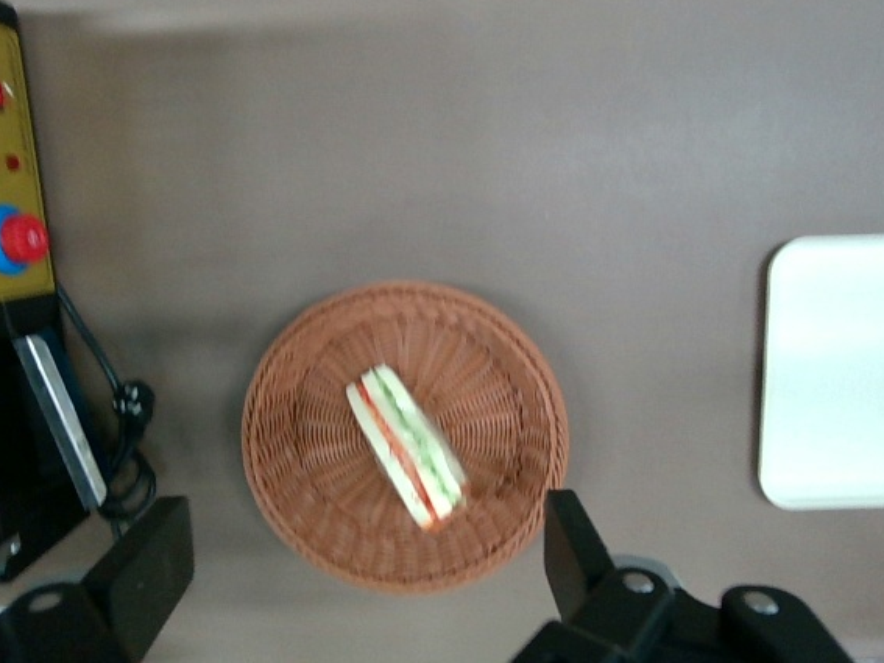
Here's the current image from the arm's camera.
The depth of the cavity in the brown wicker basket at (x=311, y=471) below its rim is 41 mm.
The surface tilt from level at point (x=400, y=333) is 8°.
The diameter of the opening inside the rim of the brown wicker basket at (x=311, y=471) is 272 mm.
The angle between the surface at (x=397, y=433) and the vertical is 50°.
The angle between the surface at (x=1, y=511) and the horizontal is 89°.
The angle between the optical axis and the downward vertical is 12°.
